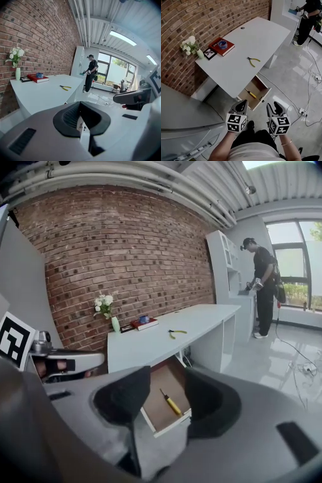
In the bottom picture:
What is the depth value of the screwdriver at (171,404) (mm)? 377 mm
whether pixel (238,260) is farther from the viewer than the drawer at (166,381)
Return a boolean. True
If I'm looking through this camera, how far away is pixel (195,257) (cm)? 117.5 cm
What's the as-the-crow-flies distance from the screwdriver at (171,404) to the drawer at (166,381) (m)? 0.130 m
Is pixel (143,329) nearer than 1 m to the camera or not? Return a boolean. True
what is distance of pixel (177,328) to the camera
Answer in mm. 587 mm
